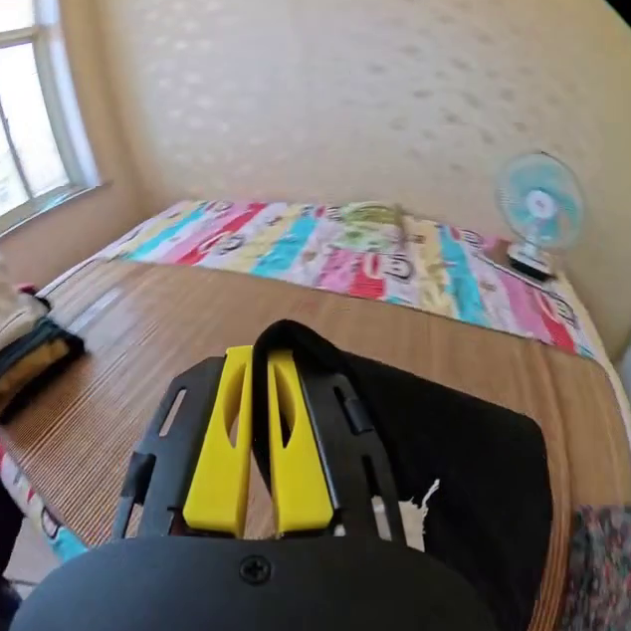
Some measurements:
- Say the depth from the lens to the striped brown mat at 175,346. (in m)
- 0.576 m
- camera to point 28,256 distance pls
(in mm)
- 930 mm
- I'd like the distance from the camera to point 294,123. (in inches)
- 45.8 in
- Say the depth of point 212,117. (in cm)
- 120.5 cm
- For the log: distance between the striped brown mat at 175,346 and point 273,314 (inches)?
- 9.8 in
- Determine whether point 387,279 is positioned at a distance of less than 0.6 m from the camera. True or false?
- False
